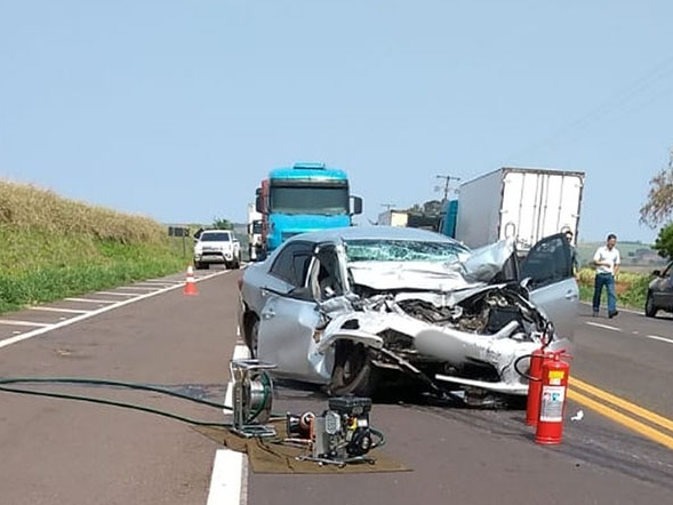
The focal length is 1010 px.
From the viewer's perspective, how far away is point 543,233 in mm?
27552

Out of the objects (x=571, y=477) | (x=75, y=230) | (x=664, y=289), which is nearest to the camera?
(x=571, y=477)

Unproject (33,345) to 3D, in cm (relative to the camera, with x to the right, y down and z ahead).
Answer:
(-381, 117, 1278)

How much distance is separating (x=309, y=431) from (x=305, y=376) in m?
2.17

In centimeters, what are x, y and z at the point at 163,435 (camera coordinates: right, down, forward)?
(-127, 135, 750)

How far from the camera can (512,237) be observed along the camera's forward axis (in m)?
10.9

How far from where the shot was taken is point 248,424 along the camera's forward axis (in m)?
7.50

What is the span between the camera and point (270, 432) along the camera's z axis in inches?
294

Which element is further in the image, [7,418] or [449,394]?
[449,394]

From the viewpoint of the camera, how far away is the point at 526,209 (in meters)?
27.5

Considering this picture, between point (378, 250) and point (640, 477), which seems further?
point (378, 250)

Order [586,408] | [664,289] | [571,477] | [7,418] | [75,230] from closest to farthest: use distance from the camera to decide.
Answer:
[571,477]
[7,418]
[586,408]
[664,289]
[75,230]

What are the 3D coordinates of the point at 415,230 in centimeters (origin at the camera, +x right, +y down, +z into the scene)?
(87, -25, 1119)

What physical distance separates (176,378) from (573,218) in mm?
19134

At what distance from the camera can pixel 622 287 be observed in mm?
48992

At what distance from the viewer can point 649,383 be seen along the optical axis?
11407mm

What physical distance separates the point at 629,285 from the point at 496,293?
4149cm

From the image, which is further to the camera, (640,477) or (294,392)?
(294,392)

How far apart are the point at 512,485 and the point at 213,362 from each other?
19.6ft

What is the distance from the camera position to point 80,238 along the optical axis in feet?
141

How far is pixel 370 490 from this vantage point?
6.08m

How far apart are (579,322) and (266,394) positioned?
1485cm

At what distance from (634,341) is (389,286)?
9.10m
